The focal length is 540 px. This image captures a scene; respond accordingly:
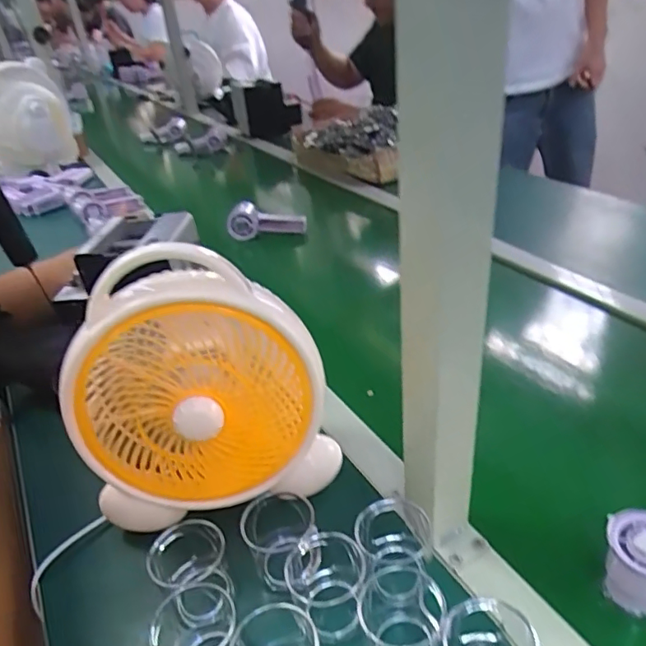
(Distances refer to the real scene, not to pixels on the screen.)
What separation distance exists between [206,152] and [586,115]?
1.213 metres

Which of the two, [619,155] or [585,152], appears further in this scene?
[619,155]

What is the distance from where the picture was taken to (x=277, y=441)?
47.3cm

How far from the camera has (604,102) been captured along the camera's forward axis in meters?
1.938

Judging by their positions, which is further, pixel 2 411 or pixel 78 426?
pixel 2 411

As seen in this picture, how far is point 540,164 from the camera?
1.792 m

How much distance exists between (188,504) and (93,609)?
0.114m

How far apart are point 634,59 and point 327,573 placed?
1.986 meters

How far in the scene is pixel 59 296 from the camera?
0.794 m

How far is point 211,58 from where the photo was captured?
2.475m

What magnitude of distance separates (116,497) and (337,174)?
1.056 meters

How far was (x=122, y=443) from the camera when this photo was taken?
0.546m

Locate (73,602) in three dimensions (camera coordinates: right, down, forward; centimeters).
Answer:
(-21.6, 24.3, 46.3)

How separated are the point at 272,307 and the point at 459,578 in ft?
0.893

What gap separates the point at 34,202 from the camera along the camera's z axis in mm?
1404

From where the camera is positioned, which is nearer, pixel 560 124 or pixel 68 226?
pixel 68 226

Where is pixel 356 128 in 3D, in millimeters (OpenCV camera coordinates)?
(84, -472, 1365)

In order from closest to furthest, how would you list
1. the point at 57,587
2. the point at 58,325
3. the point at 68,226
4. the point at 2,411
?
the point at 57,587 → the point at 2,411 → the point at 58,325 → the point at 68,226

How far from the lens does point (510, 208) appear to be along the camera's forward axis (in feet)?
3.659

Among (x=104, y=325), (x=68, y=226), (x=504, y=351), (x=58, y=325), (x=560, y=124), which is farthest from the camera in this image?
(x=504, y=351)

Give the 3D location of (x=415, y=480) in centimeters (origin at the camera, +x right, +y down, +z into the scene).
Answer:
(7.8, 13.3, 45.0)

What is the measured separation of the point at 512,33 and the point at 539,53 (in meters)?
0.153

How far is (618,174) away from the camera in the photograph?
7.034ft
